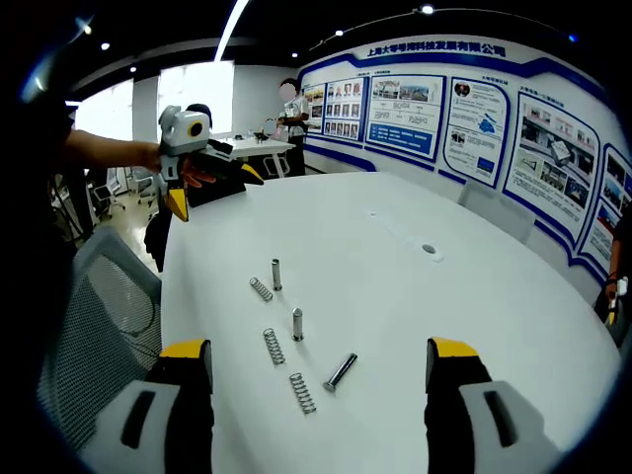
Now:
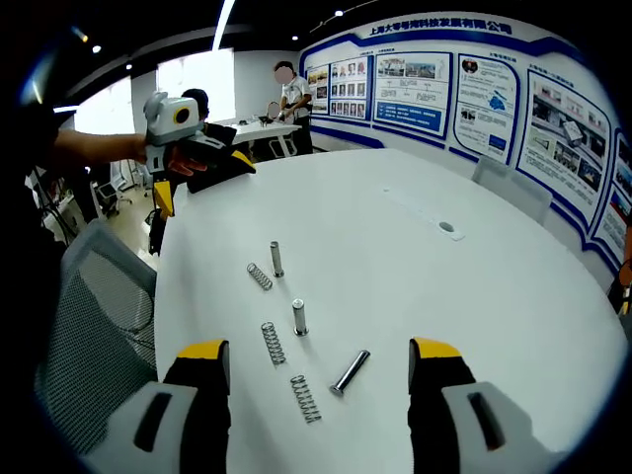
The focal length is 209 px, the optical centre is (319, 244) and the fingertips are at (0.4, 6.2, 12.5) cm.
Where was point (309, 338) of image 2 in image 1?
[304, 343]
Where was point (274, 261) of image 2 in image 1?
[274, 276]
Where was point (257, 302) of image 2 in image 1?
[258, 311]
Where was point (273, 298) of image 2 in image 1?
[273, 308]
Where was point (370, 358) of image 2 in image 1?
[357, 360]
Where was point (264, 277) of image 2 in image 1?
[265, 290]
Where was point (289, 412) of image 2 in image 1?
[288, 405]
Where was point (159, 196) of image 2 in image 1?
[174, 202]
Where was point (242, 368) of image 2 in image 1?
[245, 368]
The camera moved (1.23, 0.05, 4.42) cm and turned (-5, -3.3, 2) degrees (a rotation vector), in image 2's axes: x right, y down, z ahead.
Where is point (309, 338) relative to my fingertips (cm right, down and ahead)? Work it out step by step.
Same point in image 1: (304, 343)
Lens distortion: too large to triangulate
Depth by eye ≈ 22.8 cm
Right of the camera ≈ -1.2 cm
Down from the camera ≈ 11.1 cm
From the fingertips = (right, down, depth) − fingertips = (-1.2, 11.1, 22.8) − (0.4, 6.2, 12.5) = (-1.6, 4.9, 10.3) cm
Is that point where the fingertips would close? no
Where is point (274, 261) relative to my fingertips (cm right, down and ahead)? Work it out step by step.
Same point in image 1: (274, 276)
Lens distortion: small
Corrected for the turn = (274, 276) rotated by (5, 3.3, -2) degrees = (288, 259)
Parallax in x = 288 − 274 = 14 px
Pixels from centre = 288 − 319 = -31 px
Depth = (focal length × move right − pixels from centre × move ahead) / parallax = (209 × 1.23 − (-31) × 4.42) / 14 = (257.07 − (-137.02)) / 14 = 394.09 / 14 = 28.1 cm
Right of the camera ≈ -6.3 cm
Down from the camera ≈ 2.3 cm
From the fingertips = (right, down, depth) − fingertips = (-6.3, 2.3, 28.1) − (0.4, 6.2, 12.5) = (-6.7, -3.9, 15.6) cm
Is that point where the fingertips would close? no
